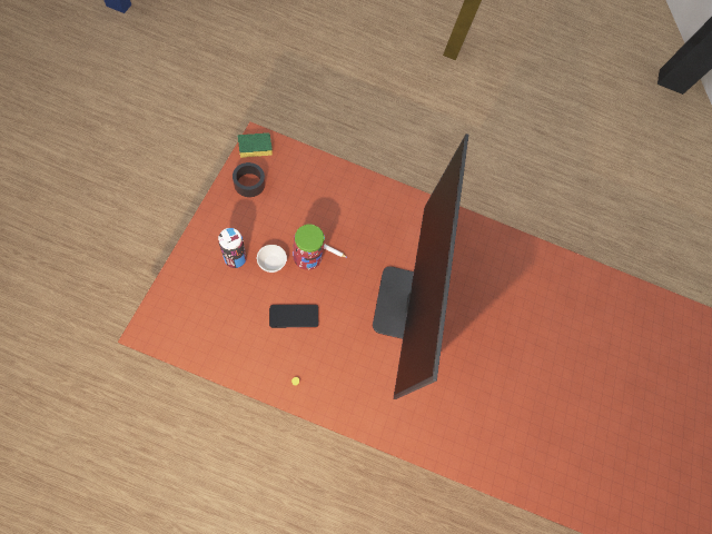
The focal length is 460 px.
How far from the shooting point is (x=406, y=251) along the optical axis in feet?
4.897

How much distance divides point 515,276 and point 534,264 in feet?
0.284

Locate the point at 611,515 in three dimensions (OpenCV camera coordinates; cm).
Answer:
(70.8, 68.9, 128.4)

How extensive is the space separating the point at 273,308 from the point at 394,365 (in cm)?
39.2

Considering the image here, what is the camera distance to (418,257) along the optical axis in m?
1.340

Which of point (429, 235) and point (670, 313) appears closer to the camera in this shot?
point (429, 235)

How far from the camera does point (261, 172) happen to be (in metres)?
1.471

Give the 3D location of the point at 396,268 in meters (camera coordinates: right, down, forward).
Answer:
(0.128, 0.005, 1.456)

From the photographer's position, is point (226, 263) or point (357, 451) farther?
point (357, 451)

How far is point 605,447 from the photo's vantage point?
53.16 inches

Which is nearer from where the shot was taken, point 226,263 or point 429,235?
point 429,235

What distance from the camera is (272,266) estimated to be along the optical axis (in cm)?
140.8

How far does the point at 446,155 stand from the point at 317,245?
1.503m

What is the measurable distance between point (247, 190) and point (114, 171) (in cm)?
117.6

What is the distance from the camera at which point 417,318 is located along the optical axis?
115.7 centimetres

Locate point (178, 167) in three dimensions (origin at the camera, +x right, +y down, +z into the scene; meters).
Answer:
(-0.883, -0.495, 2.303)

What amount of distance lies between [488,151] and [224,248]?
72.20 inches

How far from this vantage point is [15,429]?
5.892ft

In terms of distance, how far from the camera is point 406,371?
3.741ft

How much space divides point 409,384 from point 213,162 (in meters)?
1.720

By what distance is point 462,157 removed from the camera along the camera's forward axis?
1094 mm

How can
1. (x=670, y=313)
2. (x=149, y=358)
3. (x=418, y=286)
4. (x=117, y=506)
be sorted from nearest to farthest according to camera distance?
(x=418, y=286), (x=670, y=313), (x=117, y=506), (x=149, y=358)

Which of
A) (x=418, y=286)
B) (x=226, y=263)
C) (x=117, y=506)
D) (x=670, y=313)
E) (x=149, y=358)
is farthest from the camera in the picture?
(x=149, y=358)
